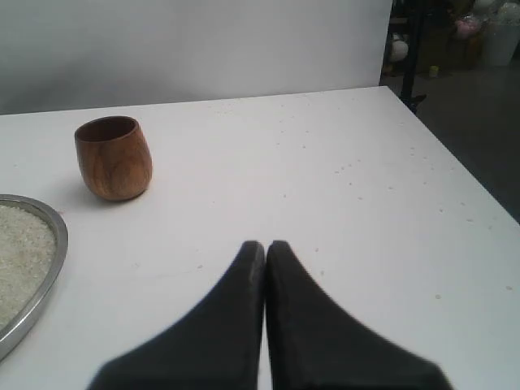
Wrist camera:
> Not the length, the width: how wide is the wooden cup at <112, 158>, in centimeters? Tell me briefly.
The wooden cup at <112, 158> is roughly 7.3 cm across.
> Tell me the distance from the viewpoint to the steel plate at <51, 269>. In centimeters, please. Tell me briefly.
From where the picture was taken, the steel plate at <51, 269> is about 32.5 cm away.
